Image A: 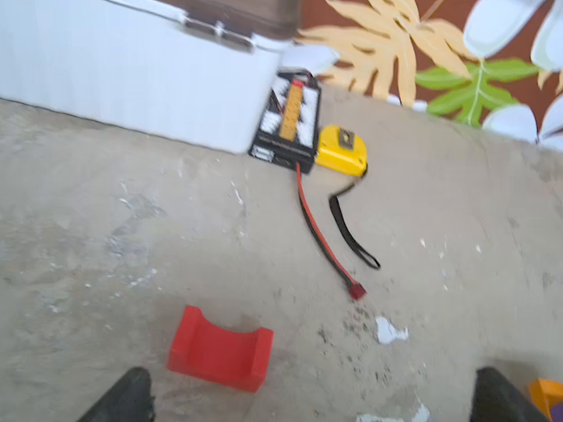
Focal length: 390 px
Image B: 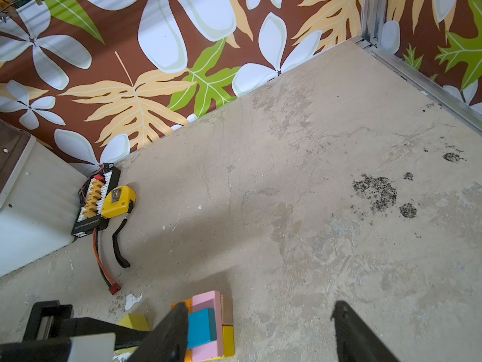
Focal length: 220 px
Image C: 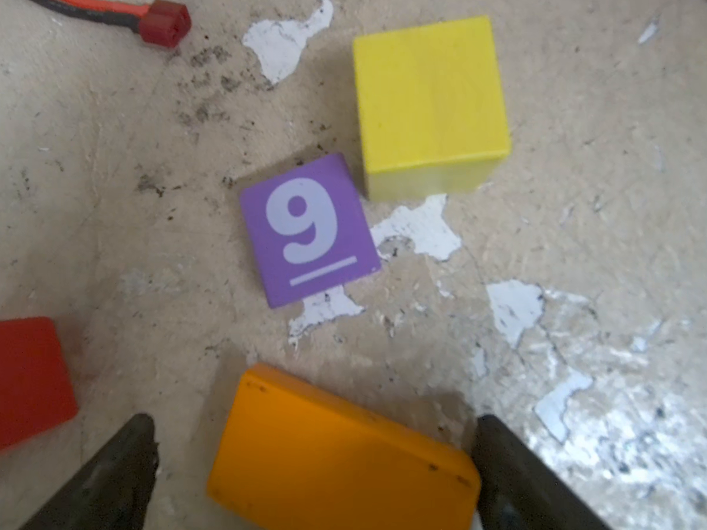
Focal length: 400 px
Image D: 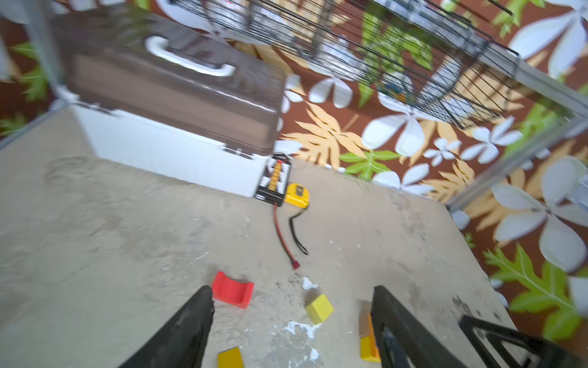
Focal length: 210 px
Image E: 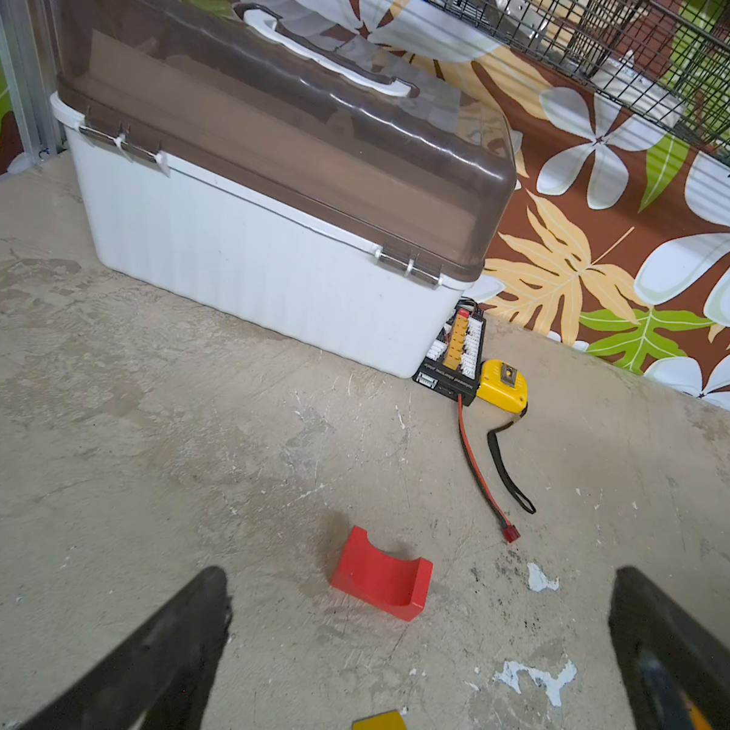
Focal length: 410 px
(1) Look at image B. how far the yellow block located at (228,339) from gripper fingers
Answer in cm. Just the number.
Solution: 19.3
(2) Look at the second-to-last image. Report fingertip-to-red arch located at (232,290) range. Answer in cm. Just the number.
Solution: 27.3
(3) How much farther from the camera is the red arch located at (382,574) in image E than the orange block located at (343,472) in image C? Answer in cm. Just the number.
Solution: 19.5
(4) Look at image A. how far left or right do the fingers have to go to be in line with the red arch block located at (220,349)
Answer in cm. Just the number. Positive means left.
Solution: 5.9
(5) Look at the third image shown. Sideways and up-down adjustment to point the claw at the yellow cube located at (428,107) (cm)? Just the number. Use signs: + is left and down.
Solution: [-2.5, -7.0]
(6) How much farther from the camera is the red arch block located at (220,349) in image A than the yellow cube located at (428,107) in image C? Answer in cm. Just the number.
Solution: 18.0
